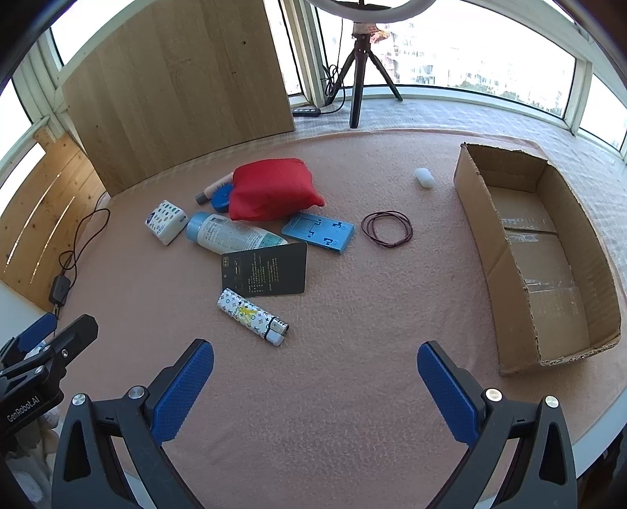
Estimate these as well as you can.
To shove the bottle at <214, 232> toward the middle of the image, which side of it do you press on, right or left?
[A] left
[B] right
[A]
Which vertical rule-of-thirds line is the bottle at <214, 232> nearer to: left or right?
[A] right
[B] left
[B]
